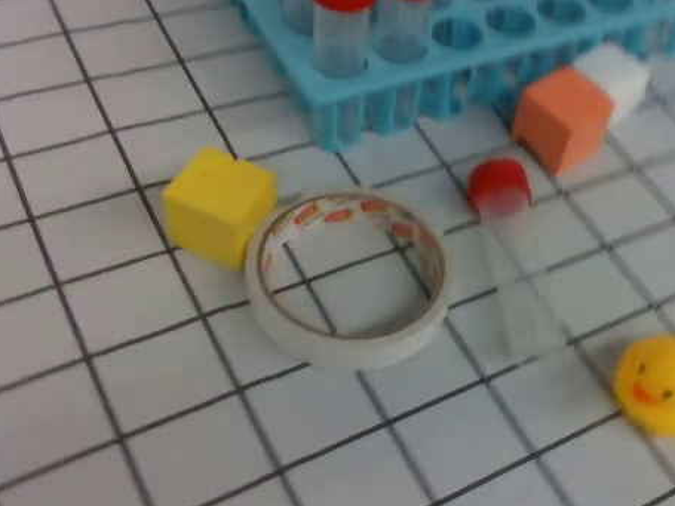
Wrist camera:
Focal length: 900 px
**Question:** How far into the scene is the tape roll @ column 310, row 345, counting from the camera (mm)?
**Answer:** Maybe 377 mm.

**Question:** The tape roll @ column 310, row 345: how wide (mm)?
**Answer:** That'd be about 88 mm.

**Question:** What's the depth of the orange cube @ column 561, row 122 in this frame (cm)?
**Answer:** Depth: 45.0 cm.

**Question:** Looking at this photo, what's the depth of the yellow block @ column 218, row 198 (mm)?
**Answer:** Roughly 392 mm from the viewpoint.

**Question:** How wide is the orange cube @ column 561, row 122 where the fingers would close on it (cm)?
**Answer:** Maybe 4.9 cm.

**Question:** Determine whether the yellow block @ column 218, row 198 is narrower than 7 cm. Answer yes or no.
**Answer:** Yes

